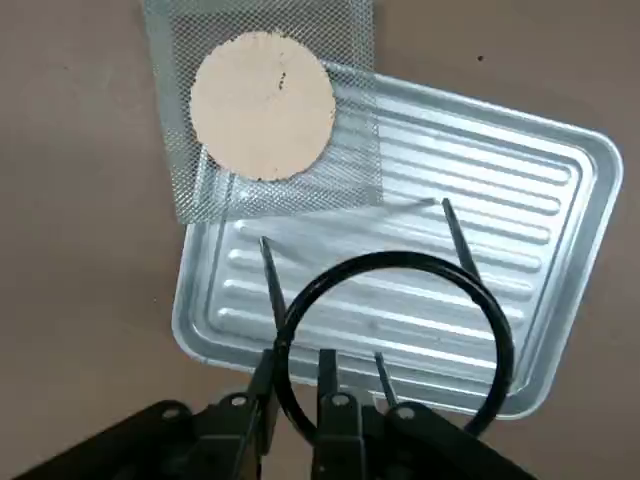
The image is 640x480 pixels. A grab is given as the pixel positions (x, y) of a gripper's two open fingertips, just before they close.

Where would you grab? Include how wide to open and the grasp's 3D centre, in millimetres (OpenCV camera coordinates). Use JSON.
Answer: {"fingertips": [[432, 235], [477, 233]], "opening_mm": 29, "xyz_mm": [86, -7, 250]}

